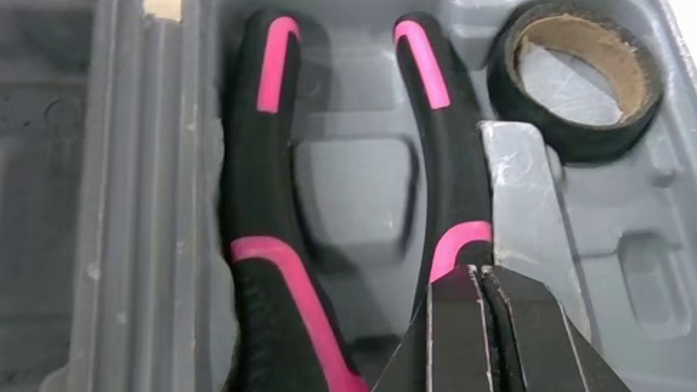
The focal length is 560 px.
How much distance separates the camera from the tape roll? approximately 13.2 cm
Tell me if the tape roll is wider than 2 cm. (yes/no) yes
